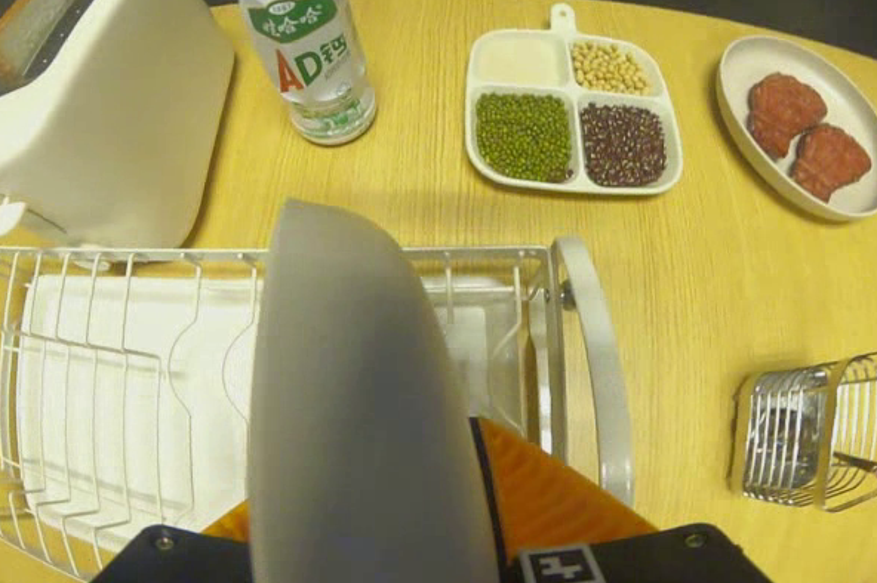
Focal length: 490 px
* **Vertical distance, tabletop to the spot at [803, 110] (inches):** 0.9
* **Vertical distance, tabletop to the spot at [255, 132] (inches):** 0.0
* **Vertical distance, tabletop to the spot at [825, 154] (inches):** 0.9
